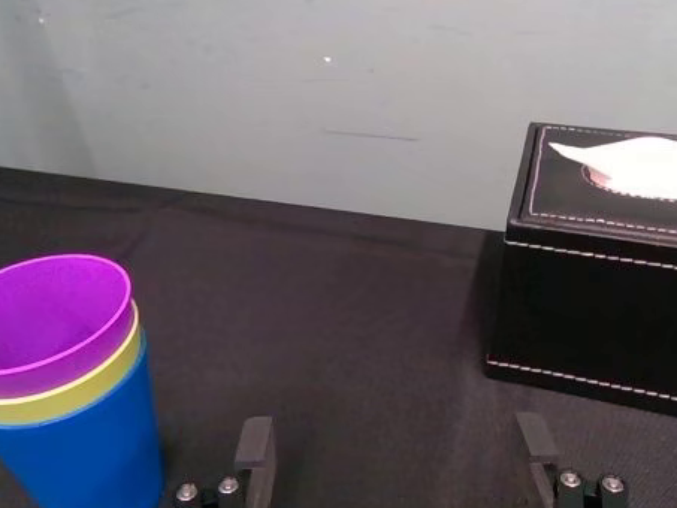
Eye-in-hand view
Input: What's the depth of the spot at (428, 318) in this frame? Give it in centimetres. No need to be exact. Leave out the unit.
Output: 35
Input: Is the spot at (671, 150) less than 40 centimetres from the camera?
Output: yes
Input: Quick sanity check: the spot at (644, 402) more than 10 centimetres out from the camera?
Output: yes
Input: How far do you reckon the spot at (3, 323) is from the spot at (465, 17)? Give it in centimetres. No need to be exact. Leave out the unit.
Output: 53
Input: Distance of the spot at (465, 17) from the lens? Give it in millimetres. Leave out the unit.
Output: 596
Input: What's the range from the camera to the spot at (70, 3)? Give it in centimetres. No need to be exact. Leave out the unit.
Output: 75
